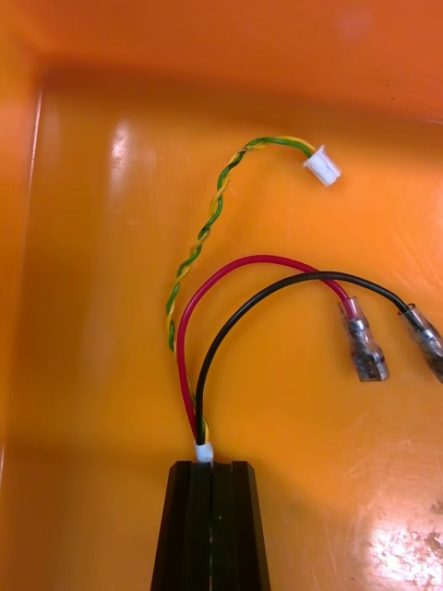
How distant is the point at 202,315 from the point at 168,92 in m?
0.057

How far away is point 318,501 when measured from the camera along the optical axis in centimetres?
9.9

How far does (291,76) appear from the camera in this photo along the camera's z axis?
8.2 cm

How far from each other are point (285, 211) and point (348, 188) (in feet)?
0.053

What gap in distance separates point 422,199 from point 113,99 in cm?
8.1

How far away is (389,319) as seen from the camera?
0.302 feet

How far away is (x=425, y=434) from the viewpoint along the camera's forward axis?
0.310 ft

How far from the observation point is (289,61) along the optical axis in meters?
0.078

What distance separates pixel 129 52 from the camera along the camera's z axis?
3.28 inches

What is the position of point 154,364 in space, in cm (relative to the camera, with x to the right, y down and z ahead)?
(-1.6, 1.9, 9.9)

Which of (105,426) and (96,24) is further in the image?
(105,426)

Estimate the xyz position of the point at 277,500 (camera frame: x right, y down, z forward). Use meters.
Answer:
(0.018, 0.057, 0.100)

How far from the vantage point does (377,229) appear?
0.294 ft

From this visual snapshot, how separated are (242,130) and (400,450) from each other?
92 millimetres

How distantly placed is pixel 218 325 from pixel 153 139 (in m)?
0.050

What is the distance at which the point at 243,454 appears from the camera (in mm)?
99

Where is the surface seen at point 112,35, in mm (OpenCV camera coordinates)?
(-22, -57, 79)

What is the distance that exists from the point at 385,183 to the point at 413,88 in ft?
0.067

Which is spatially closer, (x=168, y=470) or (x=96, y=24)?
(x=96, y=24)

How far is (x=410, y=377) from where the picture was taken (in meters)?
0.093
